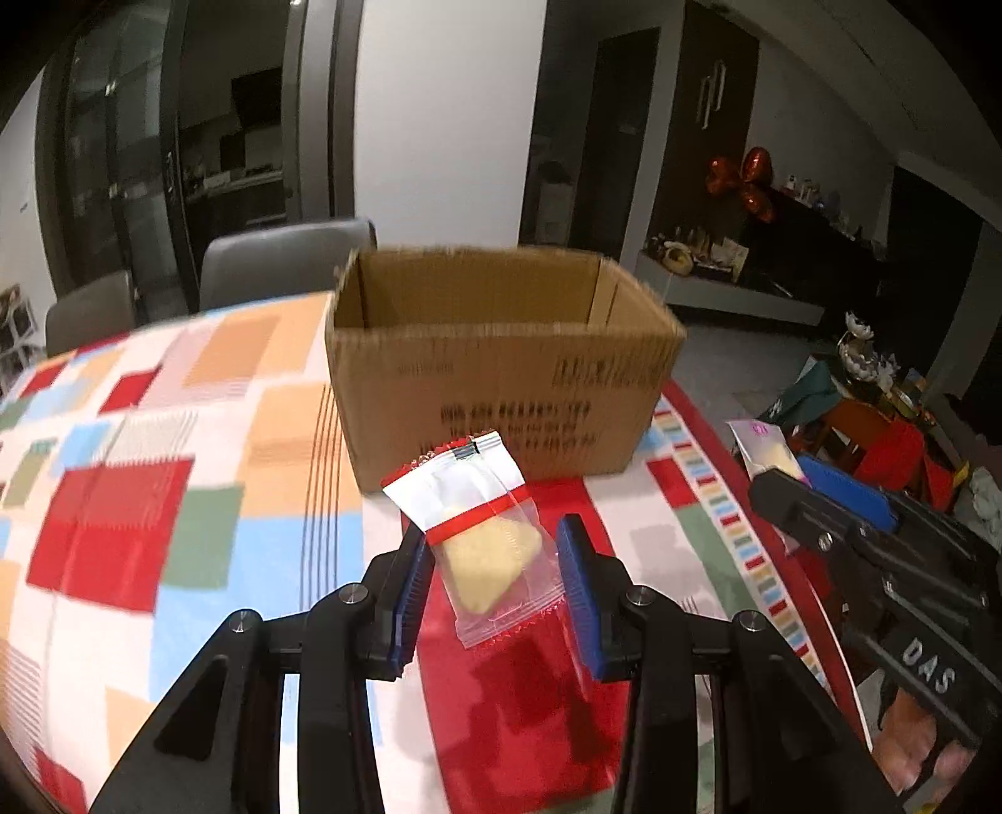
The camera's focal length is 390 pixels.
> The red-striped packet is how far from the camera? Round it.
11 cm
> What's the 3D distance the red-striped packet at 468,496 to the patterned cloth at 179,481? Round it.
34 cm
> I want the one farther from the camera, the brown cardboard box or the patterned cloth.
the patterned cloth
